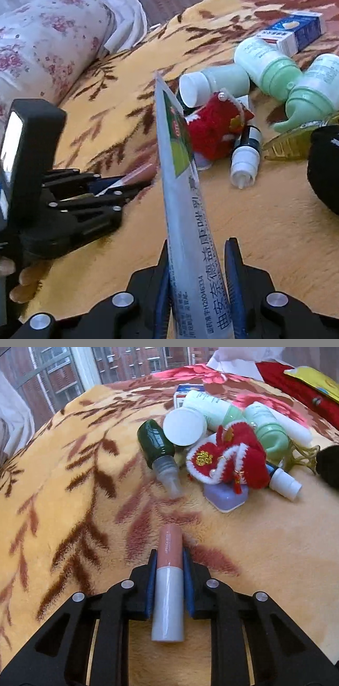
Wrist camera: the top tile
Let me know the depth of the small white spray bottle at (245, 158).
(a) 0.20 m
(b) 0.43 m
(a)
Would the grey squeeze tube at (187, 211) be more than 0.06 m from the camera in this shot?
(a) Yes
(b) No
(a)
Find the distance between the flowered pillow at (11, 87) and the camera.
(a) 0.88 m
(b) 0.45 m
(b)
